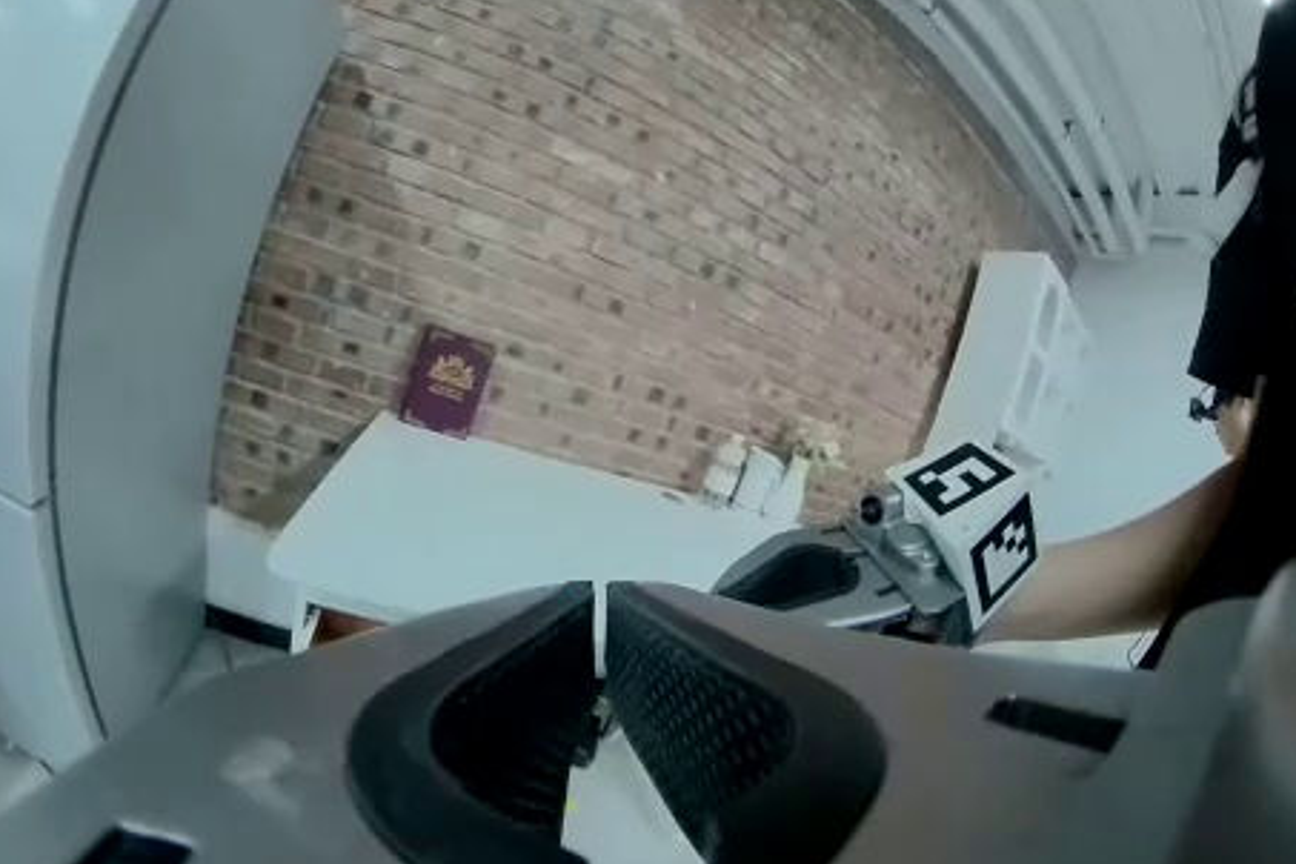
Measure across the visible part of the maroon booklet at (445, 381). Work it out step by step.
True size ~ 15.3 cm
Edge pixels: (414, 371), (481, 394)
Size in pixels = sqrt((481 - 414)**2 + (394 - 371)**2) = 71 px
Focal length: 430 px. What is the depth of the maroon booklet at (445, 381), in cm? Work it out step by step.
Distance from the camera = focal length * true size / size in pixels = 430 * 15.3 / 71 = 92.7 cm
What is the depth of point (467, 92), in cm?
83.5
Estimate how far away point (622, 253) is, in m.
0.99
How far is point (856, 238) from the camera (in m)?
1.18
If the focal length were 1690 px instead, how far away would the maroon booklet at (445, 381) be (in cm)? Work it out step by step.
Distance from the camera = focal length * true size / size in pixels = 1690 * 15.3 / 71 = 364.2 cm
